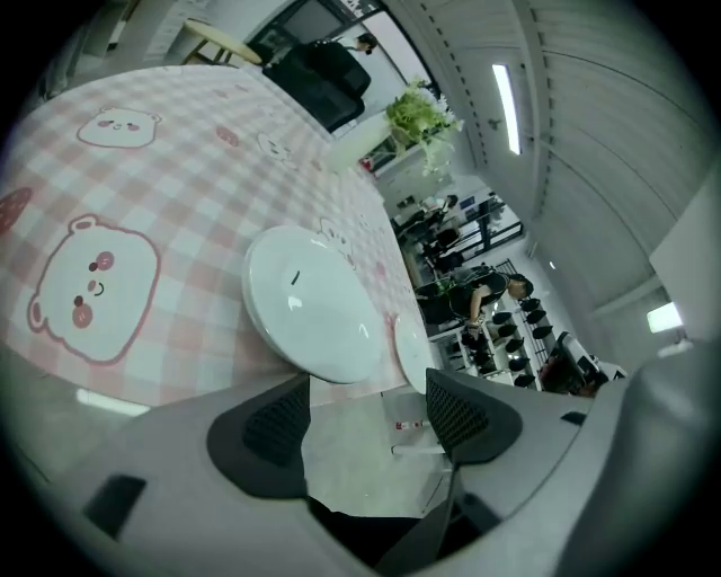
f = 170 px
In terms of depth, which comes first from the camera: pixel (220, 205) or pixel (392, 163)?
=> Pixel (220, 205)
What distance is pixel (241, 318) from the camera at (cm)?
=> Approx. 10.6cm
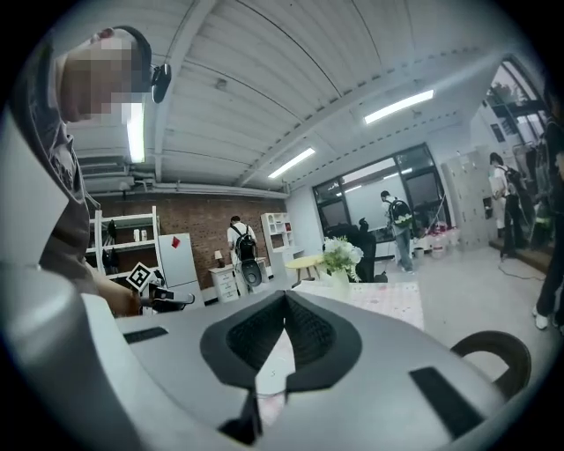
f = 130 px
In terms of depth, which comes first from the camera: pixel (366, 127) or pixel (356, 144)?
=> Pixel (366, 127)
What distance is pixel (182, 210) from the camera at (cm)?
=> Approx. 248.9cm
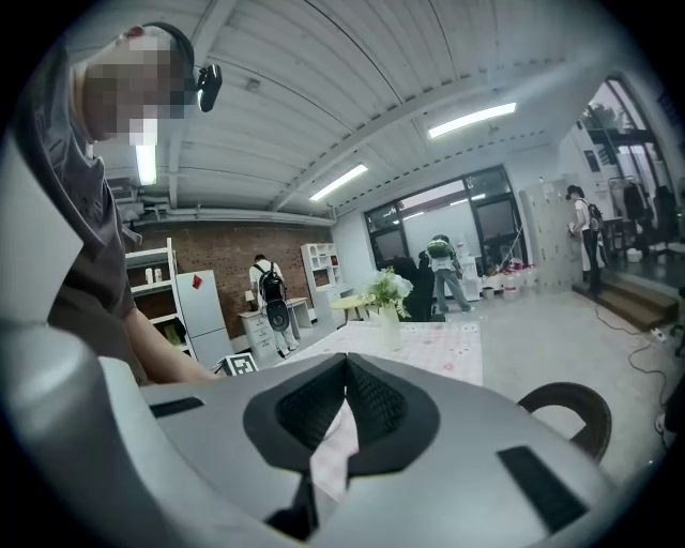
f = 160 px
In terms of depth, which comes first from the camera: pixel (219, 279) or pixel (356, 199)?
=> Pixel (219, 279)
What distance is pixel (289, 292) from the camera at (cm)?
=> Approx. 343.8cm
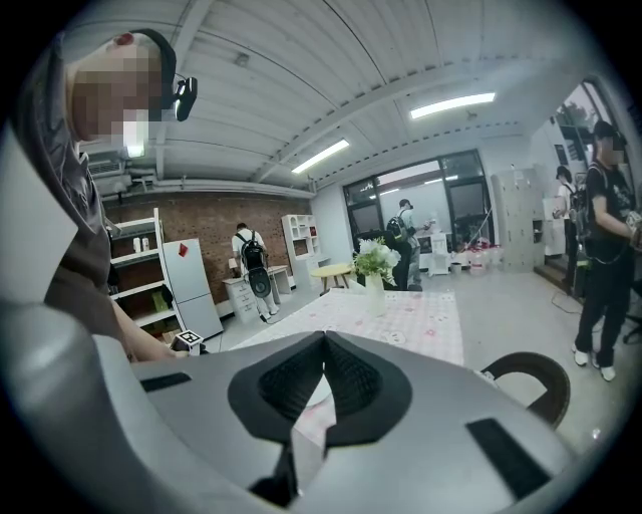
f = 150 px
In terms of depth, which comes first from the camera: pixel (211, 151) or pixel (351, 215)?
=> Pixel (211, 151)
What distance is pixel (257, 151) from the camera at (cm)?
=> Approx. 222.0cm
